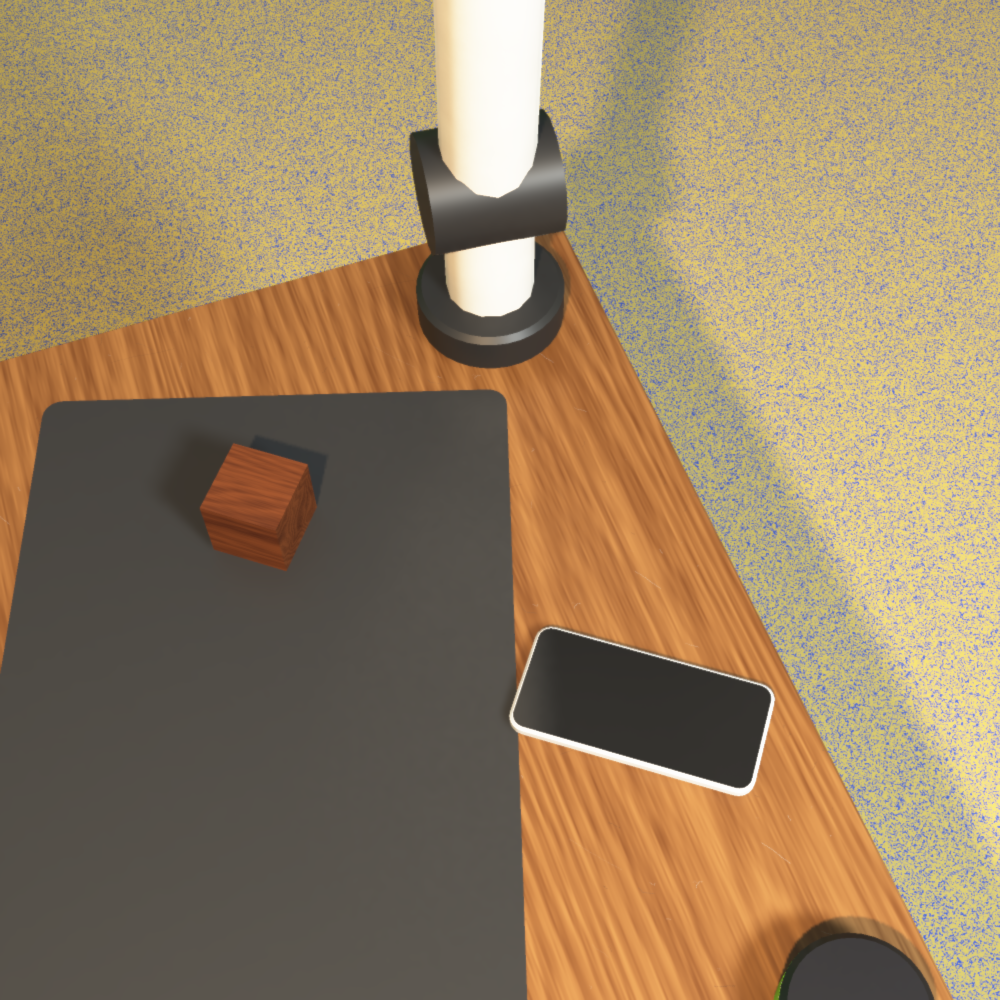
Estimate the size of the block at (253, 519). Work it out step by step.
Actual span ≈ 7.1 cm
Edge pixels: (243, 557), (273, 455)
Span in pixels = sqrt((273 - 243)^2 + (557 - 455)^2) = 106 px
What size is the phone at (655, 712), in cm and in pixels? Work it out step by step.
Actual span ≈ 15.3 cm
Edge pixels: (522, 675), (763, 743)
Span in pixels = sqrt((763 - 522)^2 + (743 - 675)^2) = 250 px
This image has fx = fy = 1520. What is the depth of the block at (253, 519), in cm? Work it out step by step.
Depth = focal length * actual span / span in pixels = 1520 * 7.1 / 106 = 101.8 cm
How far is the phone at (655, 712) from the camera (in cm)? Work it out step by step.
Depth = focal length * actual span / span in pixels = 1520 * 15.3 / 250 = 93.0 cm
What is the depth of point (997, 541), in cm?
195.6
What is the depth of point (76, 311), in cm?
217.4
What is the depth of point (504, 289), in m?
1.049
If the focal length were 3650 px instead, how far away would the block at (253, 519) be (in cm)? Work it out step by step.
Depth = focal length * actual span / span in pixels = 3650 * 7.1 / 106 = 244.5 cm
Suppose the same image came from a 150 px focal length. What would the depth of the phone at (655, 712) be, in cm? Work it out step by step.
Depth = focal length * actual span / span in pixels = 150 * 15.3 / 250 = 9.2 cm
